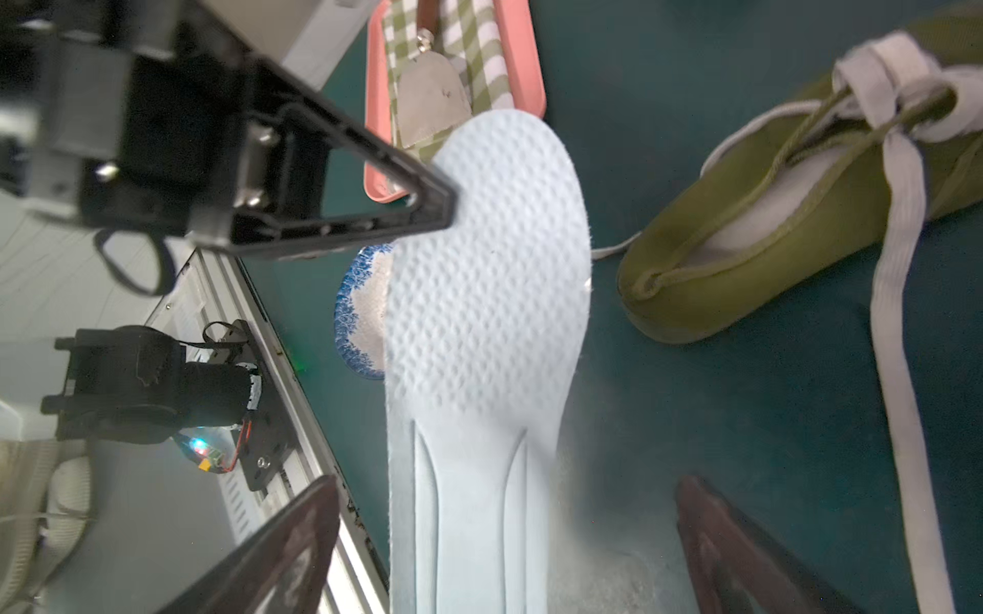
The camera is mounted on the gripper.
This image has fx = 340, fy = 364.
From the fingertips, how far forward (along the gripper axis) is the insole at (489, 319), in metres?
~0.058 m
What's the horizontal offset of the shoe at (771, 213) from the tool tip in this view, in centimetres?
Right: 14.4 cm
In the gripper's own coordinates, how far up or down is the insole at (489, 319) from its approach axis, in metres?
Up: 0.021 m
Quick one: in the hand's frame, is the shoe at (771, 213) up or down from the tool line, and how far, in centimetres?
Up: 4.5 cm
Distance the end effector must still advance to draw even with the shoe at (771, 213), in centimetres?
~12.7 cm
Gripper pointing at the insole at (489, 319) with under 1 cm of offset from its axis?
No
